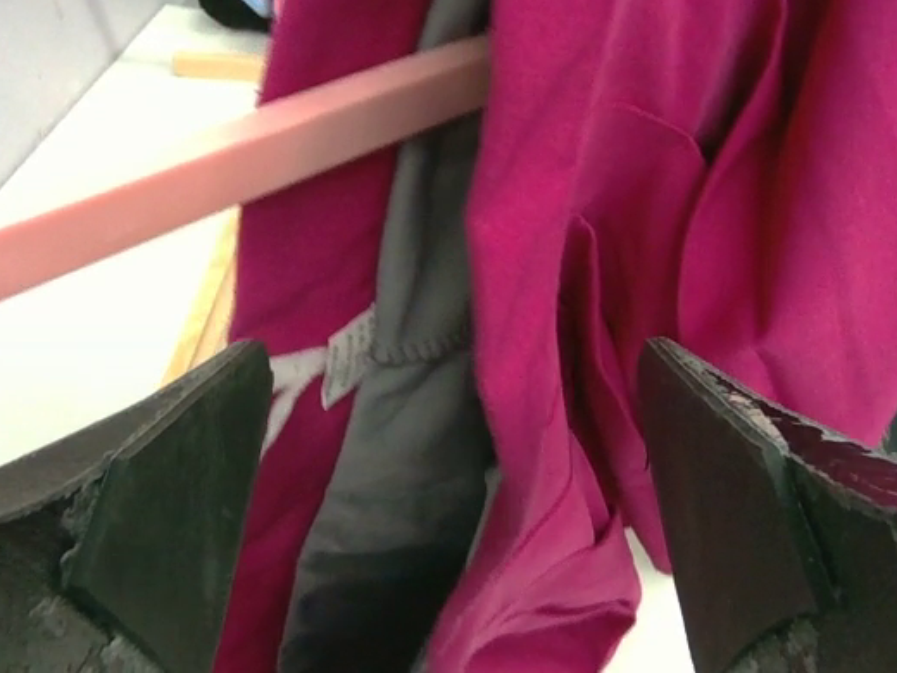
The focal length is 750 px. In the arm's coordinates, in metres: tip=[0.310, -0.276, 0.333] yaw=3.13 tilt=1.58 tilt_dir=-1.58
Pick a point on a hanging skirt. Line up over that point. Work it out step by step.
Hanging skirt: at (754, 104)
Where the gripper would land: (452, 355)
Gap right in the picture ≈ 0.081 m
Gap up in the picture ≈ 0.079 m
Picture right, in the arm's axes = (cos(yaw), sin(yaw)) = (cos(3.13), sin(3.13)) = (-1.000, 0.012)
Picture up, in the arm's axes = (-sin(yaw), cos(yaw)) = (-0.012, -1.000)
Move = gap right × picture right + gap up × picture up = 0.081 × (-1.000, 0.012) + 0.079 × (-0.012, -1.000) = (-0.082, -0.078) m
Target = tip + move = (0.310, -0.276) + (-0.082, -0.078) = (0.228, -0.354) m
Distance to move = √((-0.082)² + (-0.078)²) = 0.113 m
Already lined up (within 0.02 m)? 0.113 ≥ 0.02, so no
